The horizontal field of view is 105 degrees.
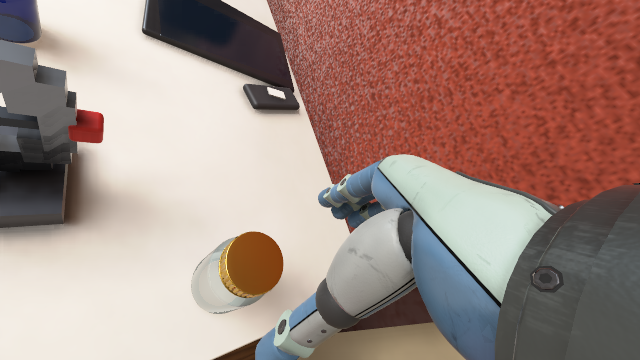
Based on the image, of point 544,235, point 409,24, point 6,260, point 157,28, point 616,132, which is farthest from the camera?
point 409,24

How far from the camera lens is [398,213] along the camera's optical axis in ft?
0.257

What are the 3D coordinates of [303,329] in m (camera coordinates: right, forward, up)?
(-0.006, 0.093, -0.056)

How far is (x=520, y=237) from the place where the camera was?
0.049m

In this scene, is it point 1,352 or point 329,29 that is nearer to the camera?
point 1,352

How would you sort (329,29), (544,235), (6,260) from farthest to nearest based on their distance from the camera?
(329,29)
(6,260)
(544,235)

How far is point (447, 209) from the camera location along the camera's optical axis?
64 mm

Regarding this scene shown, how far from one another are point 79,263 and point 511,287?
343 mm

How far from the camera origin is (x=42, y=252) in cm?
23.3

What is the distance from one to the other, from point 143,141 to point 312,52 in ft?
1.723

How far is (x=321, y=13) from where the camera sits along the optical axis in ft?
2.226

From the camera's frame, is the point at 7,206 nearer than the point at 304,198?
Yes

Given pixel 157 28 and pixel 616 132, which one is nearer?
pixel 616 132

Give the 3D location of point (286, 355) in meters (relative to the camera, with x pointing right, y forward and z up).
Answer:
(-0.014, 0.101, -0.072)

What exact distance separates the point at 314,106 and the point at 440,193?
657mm

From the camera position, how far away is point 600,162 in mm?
297

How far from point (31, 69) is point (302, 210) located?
0.357 m

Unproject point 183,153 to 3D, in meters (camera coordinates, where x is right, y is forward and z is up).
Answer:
(-0.201, 0.366, 0.039)

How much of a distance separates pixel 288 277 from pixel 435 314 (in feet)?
1.124

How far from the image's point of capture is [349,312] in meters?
0.083

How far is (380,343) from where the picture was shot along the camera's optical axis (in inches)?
28.89

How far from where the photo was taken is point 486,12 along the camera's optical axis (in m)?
0.389

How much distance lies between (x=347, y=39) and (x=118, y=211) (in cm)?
57.9
